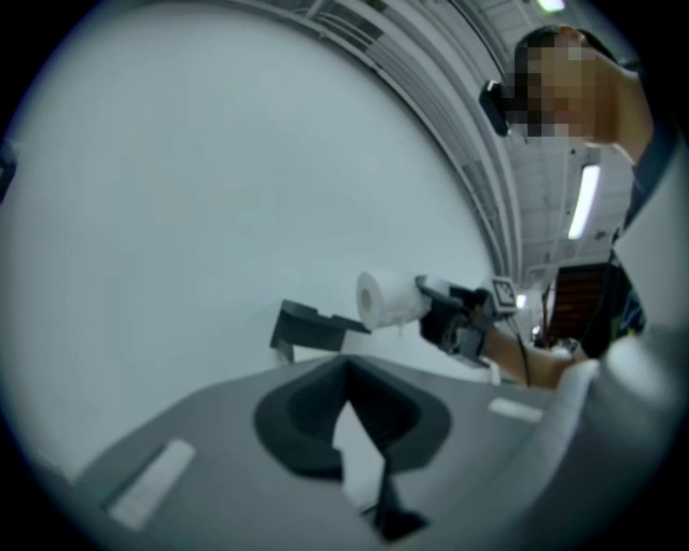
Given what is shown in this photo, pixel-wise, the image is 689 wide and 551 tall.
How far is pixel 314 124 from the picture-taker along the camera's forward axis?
39.5 centimetres

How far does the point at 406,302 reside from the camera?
235mm

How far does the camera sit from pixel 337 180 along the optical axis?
42.5 cm

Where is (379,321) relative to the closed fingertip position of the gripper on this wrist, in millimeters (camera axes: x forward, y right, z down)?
(126, 42, 17)

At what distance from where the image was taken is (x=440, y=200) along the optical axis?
0.89 m

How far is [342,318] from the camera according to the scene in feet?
0.89

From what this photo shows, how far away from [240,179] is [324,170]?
22.3 cm

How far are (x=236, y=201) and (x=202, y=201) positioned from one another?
0.07 meters

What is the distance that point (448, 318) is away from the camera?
0.24 metres

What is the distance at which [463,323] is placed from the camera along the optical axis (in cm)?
22.4

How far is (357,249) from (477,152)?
1.61 metres

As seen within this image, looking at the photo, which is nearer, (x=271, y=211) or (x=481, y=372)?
(x=271, y=211)

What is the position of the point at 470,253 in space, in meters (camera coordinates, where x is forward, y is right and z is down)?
(1.215, 1.095, -0.185)

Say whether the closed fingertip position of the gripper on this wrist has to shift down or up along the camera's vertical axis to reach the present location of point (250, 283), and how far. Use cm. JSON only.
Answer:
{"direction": "up", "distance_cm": 3.6}

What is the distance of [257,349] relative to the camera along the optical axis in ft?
0.89

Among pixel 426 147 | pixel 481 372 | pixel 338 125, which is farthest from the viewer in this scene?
pixel 481 372

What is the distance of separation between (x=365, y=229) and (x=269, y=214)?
0.27 metres

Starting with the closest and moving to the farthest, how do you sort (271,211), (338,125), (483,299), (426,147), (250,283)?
(483,299)
(250,283)
(271,211)
(338,125)
(426,147)

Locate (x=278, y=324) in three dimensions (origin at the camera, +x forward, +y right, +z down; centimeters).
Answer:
(29.6, -13.2, 9.8)

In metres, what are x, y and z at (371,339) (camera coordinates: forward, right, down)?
(0.442, 0.074, 0.186)

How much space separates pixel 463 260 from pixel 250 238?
128.9 cm

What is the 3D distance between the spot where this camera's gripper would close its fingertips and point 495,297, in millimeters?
245

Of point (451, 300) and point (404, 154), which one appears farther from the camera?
point (404, 154)

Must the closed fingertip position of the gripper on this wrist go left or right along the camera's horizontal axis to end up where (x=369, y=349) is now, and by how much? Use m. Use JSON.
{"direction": "right", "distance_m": 0.059}

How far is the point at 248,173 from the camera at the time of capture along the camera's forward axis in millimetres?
284

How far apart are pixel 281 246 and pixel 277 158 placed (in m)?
0.22

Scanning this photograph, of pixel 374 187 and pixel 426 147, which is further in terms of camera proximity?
pixel 426 147
